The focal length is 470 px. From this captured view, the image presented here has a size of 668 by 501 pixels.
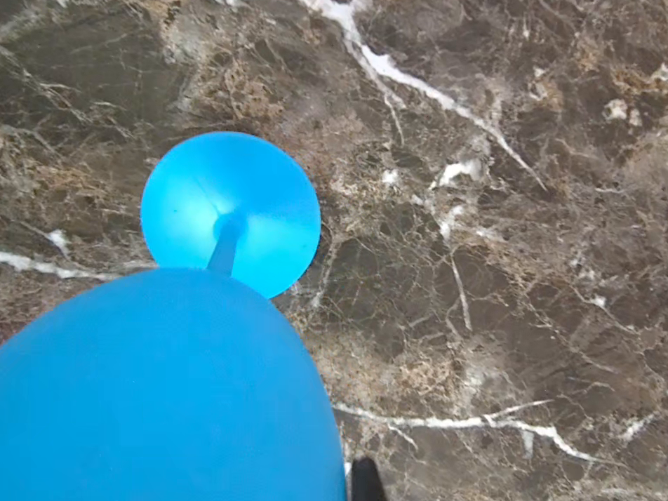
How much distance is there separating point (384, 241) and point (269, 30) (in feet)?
0.383

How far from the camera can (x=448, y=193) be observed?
0.853ft

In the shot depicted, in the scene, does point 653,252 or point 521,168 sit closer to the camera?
point 521,168

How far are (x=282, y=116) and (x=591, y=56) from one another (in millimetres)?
180

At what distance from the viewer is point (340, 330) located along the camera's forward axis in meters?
0.263

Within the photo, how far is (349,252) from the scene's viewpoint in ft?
0.837

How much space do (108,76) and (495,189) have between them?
206 mm

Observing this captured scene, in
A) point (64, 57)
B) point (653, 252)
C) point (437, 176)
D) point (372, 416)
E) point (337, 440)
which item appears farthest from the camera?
point (653, 252)

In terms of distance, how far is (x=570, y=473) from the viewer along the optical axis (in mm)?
322

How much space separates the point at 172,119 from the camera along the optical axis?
8.73 inches

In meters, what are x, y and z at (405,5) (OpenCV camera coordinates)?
(0.037, -0.117, 0.233)

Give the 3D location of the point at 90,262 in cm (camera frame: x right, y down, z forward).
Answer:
(-11.6, 0.5, 22.8)

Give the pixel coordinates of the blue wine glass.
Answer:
(109, 451)

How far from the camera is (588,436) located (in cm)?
31.8

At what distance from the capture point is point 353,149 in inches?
9.58

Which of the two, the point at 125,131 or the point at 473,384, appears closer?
the point at 125,131

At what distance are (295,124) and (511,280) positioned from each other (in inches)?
6.04

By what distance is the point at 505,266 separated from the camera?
277mm
